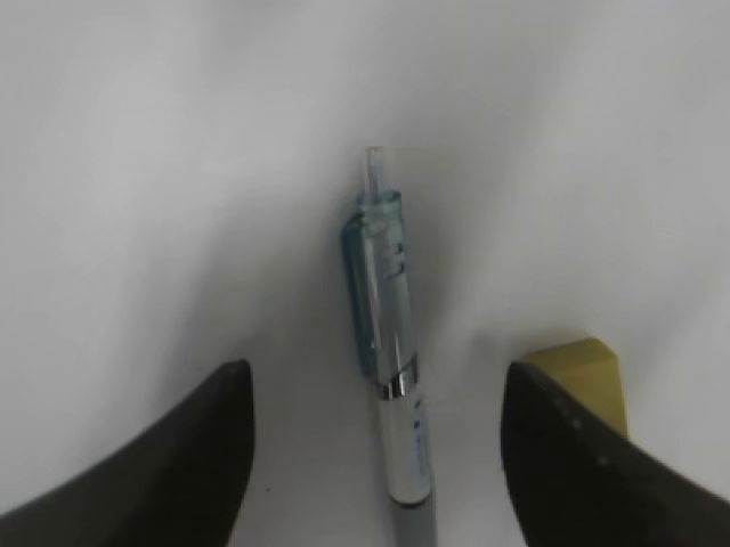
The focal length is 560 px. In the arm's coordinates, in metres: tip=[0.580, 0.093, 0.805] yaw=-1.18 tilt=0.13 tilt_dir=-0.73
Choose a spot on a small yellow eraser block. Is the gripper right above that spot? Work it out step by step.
Small yellow eraser block: at (584, 367)
Where the gripper would land: (365, 357)
Gap right in the image ~ 0.055 m
Gap up in the image ~ -0.003 m
Image right, in the arm's axes = (cos(yaw), sin(yaw)) = (cos(-1.18), sin(-1.18)) = (0.381, -0.925)
Image up, in the arm's axes = (-sin(yaw), cos(yaw)) = (0.925, 0.381)
Move = gap right * image right + gap up * image up = 0.055 * (0.381, -0.925) + (-0.003) * (0.925, 0.381) = (0.018, -0.052) m
Goal = tip + move = (0.580, 0.093) + (0.018, -0.052) = (0.598, 0.041) m
Distance to move = sqrt(0.018**2 + (-0.052)**2) = 0.055 m
Lined up (within 0.02 m)? 0.055 >= 0.02, so no
